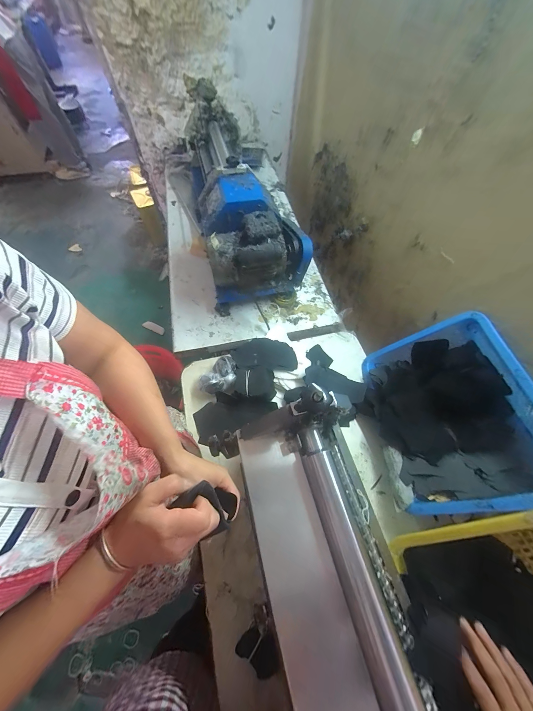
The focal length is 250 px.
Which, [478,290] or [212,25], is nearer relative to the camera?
[478,290]

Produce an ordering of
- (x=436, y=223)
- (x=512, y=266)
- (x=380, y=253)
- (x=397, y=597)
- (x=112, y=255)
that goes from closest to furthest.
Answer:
(x=397, y=597), (x=512, y=266), (x=436, y=223), (x=380, y=253), (x=112, y=255)

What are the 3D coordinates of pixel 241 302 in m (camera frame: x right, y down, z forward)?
(-0.079, -0.170, 0.781)

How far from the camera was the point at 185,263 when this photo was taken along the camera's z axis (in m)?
0.862

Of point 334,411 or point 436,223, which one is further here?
point 436,223

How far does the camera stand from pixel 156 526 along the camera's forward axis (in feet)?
0.802

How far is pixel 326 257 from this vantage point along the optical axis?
1188 millimetres

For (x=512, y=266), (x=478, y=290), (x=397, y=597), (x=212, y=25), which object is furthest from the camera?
(x=212, y=25)

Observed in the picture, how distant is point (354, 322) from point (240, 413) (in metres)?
0.702

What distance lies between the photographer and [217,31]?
1.009 meters

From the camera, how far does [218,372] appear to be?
25.24 inches

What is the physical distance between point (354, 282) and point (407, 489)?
2.595 ft

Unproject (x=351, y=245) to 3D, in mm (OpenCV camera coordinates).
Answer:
(345, -444, 993)

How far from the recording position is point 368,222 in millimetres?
870

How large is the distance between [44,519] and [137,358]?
9.04 inches

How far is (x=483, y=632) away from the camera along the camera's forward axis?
367 millimetres

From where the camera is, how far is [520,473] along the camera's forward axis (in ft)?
1.524

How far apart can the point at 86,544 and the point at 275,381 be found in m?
0.468

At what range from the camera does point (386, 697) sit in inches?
11.82

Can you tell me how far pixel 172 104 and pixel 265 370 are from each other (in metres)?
1.340

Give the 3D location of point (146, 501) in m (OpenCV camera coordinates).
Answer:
(-0.127, 0.155, 0.261)

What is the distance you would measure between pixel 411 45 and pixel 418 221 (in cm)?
36.5

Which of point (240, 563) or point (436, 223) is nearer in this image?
point (240, 563)
